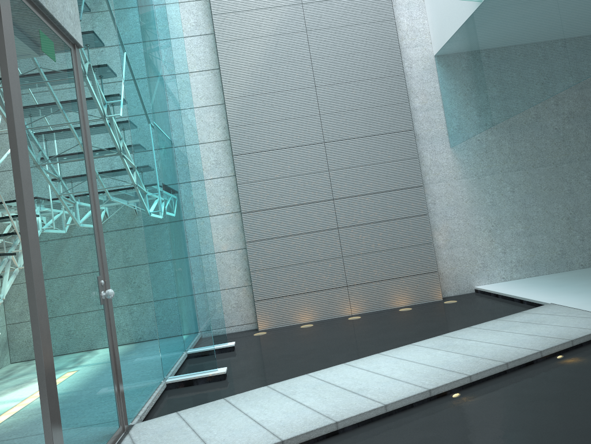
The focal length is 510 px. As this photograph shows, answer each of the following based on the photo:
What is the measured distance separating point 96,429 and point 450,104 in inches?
186

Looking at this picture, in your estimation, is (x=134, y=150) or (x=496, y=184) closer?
(x=134, y=150)

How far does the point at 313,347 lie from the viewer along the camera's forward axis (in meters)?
4.17

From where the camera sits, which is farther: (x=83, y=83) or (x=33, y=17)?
(x=83, y=83)

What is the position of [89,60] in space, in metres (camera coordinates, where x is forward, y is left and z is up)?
(2.97, 1.20, 0.83)

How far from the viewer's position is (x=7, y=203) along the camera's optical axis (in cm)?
440

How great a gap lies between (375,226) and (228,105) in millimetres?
2048

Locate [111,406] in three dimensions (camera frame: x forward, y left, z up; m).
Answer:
(2.48, 0.89, -0.98)

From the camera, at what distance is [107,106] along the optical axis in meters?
3.19

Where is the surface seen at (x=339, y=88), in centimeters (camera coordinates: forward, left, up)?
(558, -48, 126)

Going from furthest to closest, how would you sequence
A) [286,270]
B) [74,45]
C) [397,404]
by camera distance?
1. [286,270]
2. [74,45]
3. [397,404]

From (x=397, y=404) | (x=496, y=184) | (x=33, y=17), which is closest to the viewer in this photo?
(x=33, y=17)

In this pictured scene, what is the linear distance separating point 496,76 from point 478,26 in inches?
21.8

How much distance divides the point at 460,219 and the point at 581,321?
240 centimetres

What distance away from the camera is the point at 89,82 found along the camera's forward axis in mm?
2909

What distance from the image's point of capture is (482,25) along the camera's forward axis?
15.1ft

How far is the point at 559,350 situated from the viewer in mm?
2958

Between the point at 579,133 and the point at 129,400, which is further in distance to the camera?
the point at 579,133

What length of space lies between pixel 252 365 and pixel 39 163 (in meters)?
2.39

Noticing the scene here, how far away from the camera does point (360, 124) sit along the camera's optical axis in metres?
5.56

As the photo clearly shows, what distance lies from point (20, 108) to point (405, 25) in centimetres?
483

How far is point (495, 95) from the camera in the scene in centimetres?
457

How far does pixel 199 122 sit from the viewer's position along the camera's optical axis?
5.64m
